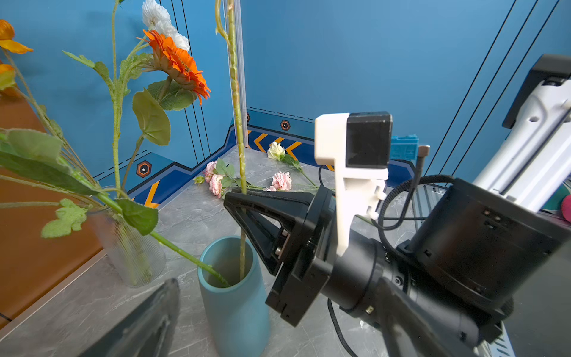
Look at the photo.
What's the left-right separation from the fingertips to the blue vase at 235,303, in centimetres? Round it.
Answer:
left: 5
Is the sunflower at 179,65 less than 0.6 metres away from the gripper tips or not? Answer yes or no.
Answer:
yes
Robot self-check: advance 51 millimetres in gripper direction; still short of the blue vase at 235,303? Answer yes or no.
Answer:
yes
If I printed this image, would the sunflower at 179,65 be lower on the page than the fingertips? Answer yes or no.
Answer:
no
